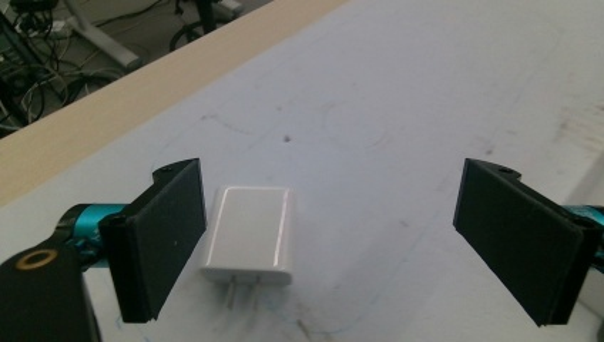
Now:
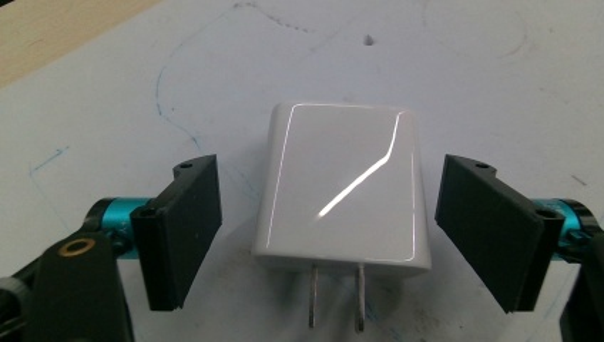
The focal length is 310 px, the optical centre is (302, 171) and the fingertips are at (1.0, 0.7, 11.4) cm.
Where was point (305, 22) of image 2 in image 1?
[247, 127]
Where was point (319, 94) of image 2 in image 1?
[252, 176]
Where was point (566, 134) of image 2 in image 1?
[401, 195]
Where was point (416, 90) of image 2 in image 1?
[313, 171]
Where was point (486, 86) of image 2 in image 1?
[356, 166]
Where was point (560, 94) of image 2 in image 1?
[401, 170]
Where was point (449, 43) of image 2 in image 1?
[337, 139]
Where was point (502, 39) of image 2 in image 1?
[370, 135]
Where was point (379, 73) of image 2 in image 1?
[291, 160]
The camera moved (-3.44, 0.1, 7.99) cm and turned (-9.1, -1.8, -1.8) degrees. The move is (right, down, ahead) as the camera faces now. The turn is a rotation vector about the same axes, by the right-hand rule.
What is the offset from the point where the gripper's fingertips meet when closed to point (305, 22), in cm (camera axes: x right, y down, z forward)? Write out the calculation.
In image 1: (247, 127)
Lens distortion: small
Corrected for the turn = (247, 127) rotated by (9.1, 1.8, 1.8) degrees = (257, 74)
Parallax in y = 74 − 22 = 52 px
Pixels from centre = 74 − 171 = -97 px
Depth = (focal length × move down − pixels from centre × move ahead) / parallax = (310 × 0.1 − (-97) × 7.99) / 52 = (31 − (-775.03)) / 52 = 806.03 / 52 = 15.5 cm
Right of the camera = (x − centre x) × depth / focal length = (305 − 302) × 15.5 / 310 = 0.1 cm
Down from the camera = (y − centre y) × depth / focal length = (22 − 171) × 15.5 / 310 = -7.5 cm
Offset = (right, down, depth) − fingertips = (0.1, -7.5, 15.5) − (1.0, 0.7, 11.4) = (-0.9, -8.2, 4.1) cm
Is that point where the fingertips would close? no
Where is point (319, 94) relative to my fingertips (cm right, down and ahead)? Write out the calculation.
In image 1: (252, 176)
Lens distortion: small
Corrected for the turn = (252, 176) rotated by (9.1, 1.8, 1.8) degrees = (262, 125)
Parallax in x = 262 − 319 = -57 px
Pixels from centre = 262 − 302 = -40 px
Depth = (focal length × move right − pixels from centre × move ahead) / parallax = (310 × (-3.44) − (-40) × 7.99) / (-57) = (-1066.4 − (-319.6)) / (-57) = -746.8 / (-57) = 13.1 cm
Right of the camera = (x − centre x) × depth / focal length = (319 − 302) × 13.1 / 310 = 0.7 cm
Down from the camera = (y − centre y) × depth / focal length = (94 − 171) × 13.1 / 310 = -3.3 cm
Offset = (right, down, depth) − fingertips = (0.7, -3.3, 13.1) − (1.0, 0.7, 11.4) = (-0.3, -4.0, 1.7) cm
Is that point where the fingertips would close? no
